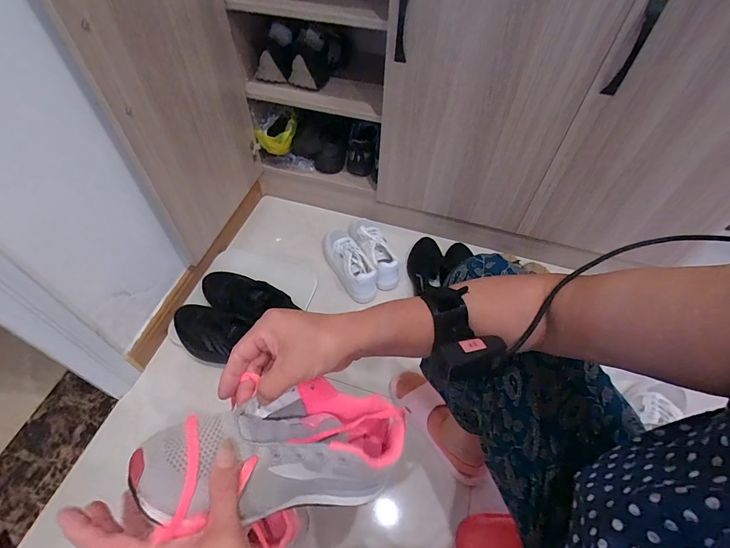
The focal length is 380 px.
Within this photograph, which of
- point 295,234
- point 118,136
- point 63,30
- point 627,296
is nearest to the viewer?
point 627,296

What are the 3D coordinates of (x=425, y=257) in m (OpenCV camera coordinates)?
(0.162, -0.046, 1.021)

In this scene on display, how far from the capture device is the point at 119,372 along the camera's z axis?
77.8cm

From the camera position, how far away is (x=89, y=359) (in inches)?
27.65

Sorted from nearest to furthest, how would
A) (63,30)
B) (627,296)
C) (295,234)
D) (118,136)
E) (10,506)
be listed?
(627,296) < (63,30) < (118,136) < (10,506) < (295,234)

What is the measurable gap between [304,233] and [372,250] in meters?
0.231

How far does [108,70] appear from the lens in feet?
1.839

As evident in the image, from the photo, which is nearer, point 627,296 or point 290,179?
point 627,296

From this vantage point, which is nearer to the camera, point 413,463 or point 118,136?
point 118,136

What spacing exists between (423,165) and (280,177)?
0.446 metres

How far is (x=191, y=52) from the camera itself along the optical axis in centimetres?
71.6

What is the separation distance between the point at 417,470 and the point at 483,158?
2.246ft

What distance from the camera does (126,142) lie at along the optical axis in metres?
0.636

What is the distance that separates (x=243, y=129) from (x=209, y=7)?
0.292 metres

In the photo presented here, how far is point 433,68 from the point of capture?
759 millimetres

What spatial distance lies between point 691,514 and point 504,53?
0.711m

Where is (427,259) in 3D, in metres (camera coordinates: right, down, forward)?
(0.167, -0.039, 1.018)

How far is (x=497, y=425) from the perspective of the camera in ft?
1.515

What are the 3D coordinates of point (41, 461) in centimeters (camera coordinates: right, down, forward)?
(-66.0, 38.2, 75.3)

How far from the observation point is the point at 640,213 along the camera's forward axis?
849mm

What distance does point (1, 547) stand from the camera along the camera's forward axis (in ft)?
2.200

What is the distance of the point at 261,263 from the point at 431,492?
680 mm
